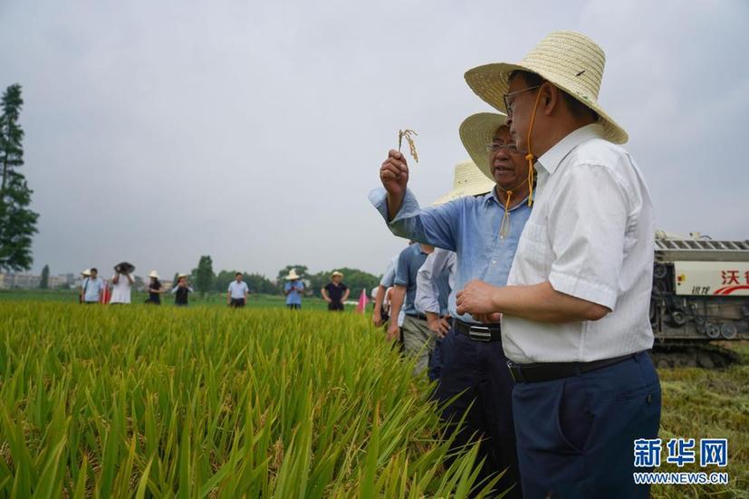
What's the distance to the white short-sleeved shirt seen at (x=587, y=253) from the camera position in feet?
Roughly 4.1 feet
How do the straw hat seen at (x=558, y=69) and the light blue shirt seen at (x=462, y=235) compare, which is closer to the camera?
The straw hat
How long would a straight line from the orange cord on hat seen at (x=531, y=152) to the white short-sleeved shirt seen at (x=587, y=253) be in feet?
Roughly 1.1 feet
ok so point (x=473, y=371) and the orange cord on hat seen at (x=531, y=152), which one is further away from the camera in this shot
Point (x=473, y=371)
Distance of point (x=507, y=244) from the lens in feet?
Roughly 6.4 feet
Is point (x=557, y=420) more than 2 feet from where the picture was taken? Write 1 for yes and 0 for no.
1
